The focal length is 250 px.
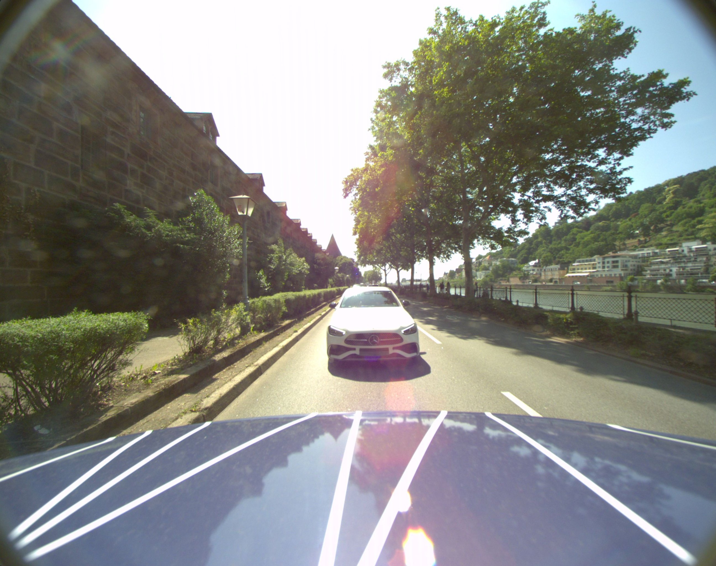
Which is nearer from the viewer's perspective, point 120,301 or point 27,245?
point 27,245

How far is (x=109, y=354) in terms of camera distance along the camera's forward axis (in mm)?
2445

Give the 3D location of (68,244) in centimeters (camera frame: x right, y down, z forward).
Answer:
(-710, -101, 614)

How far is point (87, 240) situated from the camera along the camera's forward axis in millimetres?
6448

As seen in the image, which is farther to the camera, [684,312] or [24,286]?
[684,312]

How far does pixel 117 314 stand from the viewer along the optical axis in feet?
26.6

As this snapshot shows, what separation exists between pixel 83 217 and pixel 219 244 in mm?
4102

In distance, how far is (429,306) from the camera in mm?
18206

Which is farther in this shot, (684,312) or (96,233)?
(684,312)

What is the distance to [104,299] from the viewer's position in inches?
266

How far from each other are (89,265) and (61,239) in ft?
2.63

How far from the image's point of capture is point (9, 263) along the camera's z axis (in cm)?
561

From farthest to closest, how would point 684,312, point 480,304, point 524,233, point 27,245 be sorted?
1. point 524,233
2. point 480,304
3. point 684,312
4. point 27,245

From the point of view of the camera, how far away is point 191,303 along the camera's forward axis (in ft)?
35.8

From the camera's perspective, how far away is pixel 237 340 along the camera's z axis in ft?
19.9

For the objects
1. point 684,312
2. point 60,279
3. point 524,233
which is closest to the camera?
point 60,279

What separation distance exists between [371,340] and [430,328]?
545cm

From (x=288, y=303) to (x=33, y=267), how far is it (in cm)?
613

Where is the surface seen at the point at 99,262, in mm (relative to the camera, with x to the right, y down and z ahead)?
(-6902, -625, 6666)

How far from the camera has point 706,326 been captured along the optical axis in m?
7.29

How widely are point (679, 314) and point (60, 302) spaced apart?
18.0 metres

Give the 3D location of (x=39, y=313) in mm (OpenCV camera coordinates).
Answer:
(-7766, 678, 6102)

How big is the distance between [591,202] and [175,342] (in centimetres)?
2265
